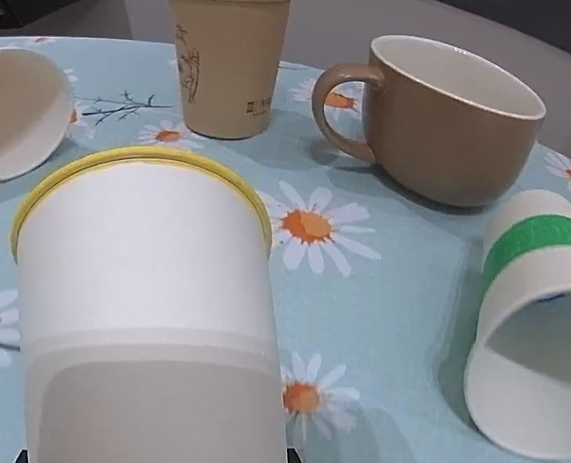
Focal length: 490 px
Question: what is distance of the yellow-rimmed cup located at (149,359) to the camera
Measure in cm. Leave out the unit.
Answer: 8.5

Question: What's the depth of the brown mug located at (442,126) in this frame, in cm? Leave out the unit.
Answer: 22.2

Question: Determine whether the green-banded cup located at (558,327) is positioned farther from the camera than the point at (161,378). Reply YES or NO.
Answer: YES

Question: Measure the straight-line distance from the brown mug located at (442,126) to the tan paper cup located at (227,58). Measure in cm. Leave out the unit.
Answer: 11.0

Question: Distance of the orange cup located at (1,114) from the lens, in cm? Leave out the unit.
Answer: 22.2

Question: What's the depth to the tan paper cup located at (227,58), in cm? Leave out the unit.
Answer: 24.4

